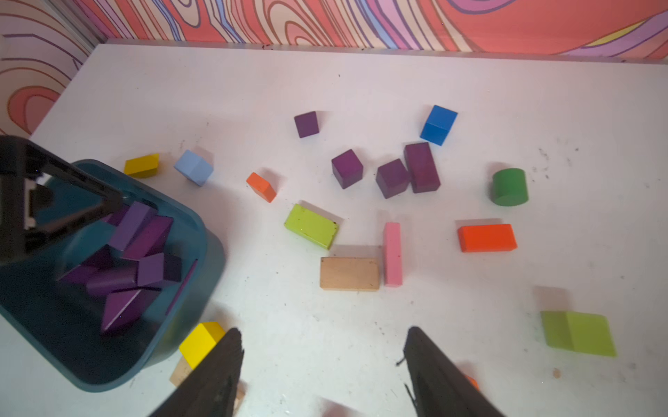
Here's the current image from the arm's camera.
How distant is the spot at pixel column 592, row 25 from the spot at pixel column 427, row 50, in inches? 8.4 inches.
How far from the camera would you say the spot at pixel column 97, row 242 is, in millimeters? 324 millimeters.
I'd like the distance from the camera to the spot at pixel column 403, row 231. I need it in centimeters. 28.0 centimeters.
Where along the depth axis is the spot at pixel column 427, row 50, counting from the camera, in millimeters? 406 millimeters.
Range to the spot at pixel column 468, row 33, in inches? 14.7 inches.
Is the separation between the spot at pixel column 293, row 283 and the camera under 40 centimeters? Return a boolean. True
